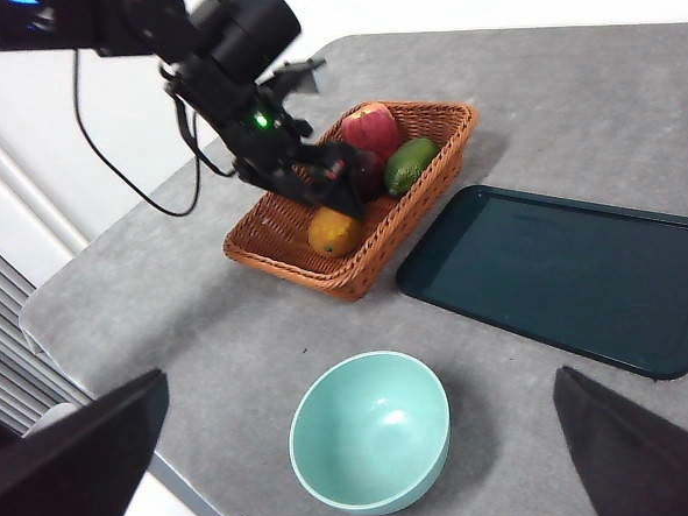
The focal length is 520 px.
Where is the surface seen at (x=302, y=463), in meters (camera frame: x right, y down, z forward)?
(-0.030, 0.147, 0.377)

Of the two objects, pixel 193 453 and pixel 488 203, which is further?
pixel 488 203

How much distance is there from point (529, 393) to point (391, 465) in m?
0.120

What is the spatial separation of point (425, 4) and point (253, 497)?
81.1 cm

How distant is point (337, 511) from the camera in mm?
396

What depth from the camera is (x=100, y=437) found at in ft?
0.320

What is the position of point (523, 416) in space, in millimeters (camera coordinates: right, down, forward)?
(135, 120, 394)

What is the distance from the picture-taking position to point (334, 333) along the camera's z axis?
52.0 cm

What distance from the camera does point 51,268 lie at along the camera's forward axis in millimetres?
1395

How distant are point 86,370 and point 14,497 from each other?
0.598m

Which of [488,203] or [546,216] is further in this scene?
[488,203]

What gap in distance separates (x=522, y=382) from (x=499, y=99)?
1.412 feet

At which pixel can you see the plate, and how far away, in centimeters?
[561,278], 46.1 centimeters

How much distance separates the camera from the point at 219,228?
72.6 cm

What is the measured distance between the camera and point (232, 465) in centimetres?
45.8

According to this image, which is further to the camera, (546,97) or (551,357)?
(546,97)

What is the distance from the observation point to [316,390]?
1.333 feet

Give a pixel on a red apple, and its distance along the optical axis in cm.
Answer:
[373,129], 62.8 cm

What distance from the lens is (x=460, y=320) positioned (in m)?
0.475
